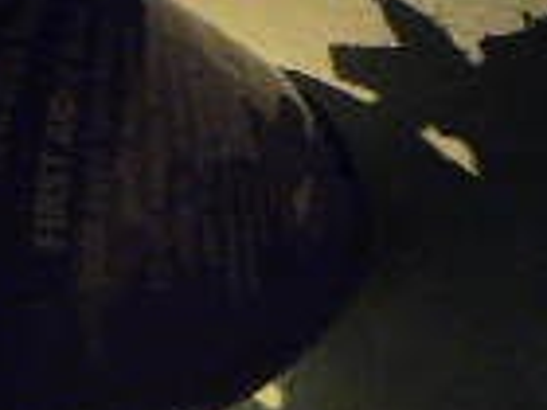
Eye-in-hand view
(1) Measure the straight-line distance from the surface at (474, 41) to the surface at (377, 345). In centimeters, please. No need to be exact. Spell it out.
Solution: nine centimetres
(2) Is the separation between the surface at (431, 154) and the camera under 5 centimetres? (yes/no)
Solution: no
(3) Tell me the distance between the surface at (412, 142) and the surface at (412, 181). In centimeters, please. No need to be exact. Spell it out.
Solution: one centimetre
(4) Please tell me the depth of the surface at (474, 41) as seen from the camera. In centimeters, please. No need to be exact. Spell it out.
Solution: six centimetres
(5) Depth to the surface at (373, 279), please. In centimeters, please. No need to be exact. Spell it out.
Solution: seven centimetres
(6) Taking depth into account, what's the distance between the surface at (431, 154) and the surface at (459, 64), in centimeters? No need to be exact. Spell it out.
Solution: three centimetres
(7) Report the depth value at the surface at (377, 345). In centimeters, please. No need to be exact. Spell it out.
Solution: seven centimetres
